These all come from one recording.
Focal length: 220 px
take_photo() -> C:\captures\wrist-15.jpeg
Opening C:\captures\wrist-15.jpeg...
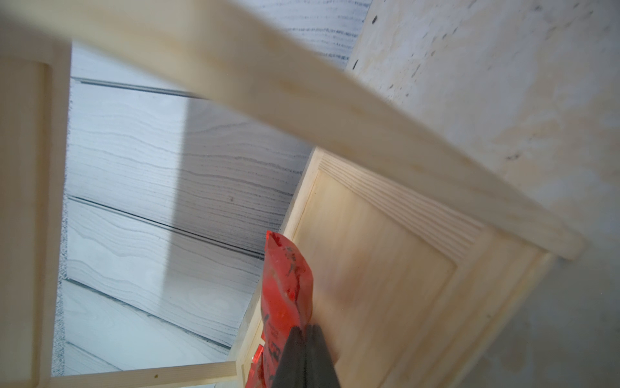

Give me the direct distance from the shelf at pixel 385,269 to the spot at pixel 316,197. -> About 98 mm.
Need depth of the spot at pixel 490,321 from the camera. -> About 77 mm.
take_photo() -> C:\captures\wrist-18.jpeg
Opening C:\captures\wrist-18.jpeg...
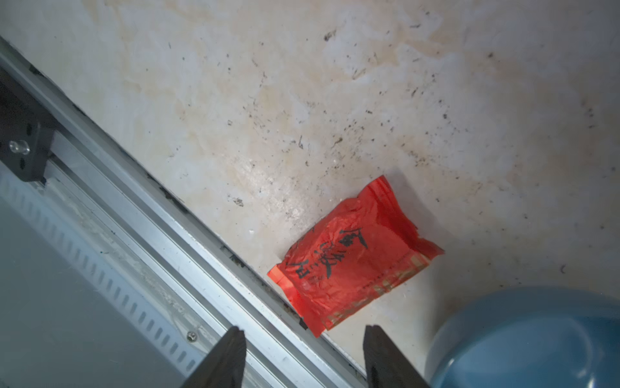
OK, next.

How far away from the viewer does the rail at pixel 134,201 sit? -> About 189 mm.
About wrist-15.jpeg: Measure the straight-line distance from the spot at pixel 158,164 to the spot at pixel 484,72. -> About 308 mm.
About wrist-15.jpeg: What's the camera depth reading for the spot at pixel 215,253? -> About 332 mm.
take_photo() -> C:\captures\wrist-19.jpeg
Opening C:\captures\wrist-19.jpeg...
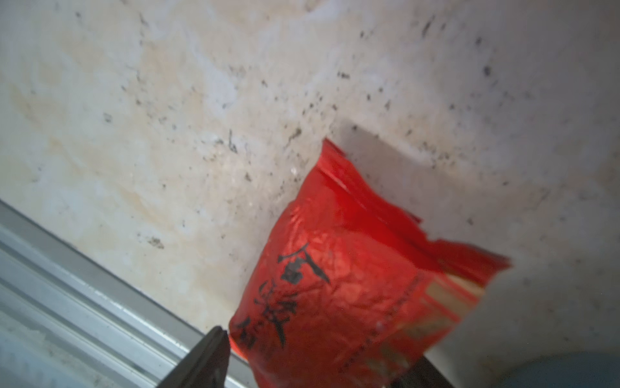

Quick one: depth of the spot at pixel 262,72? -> About 73 mm.
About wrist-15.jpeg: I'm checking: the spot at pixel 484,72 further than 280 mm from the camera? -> Nope.
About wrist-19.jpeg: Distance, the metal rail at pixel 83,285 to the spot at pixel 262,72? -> About 143 mm.
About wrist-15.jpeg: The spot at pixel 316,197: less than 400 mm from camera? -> Yep.
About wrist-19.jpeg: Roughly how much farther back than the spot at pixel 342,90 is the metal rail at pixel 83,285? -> About 48 mm.
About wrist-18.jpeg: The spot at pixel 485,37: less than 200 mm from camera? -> Yep.
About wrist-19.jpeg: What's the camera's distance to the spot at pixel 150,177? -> About 93 mm.
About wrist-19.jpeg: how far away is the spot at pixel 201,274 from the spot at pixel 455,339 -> About 117 mm.
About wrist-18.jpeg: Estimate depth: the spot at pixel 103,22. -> About 161 mm.
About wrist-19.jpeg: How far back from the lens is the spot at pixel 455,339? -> About 92 mm.
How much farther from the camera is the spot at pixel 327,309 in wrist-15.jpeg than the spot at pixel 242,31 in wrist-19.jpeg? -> 88 mm.
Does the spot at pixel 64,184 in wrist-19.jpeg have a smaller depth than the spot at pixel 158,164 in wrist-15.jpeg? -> Yep.
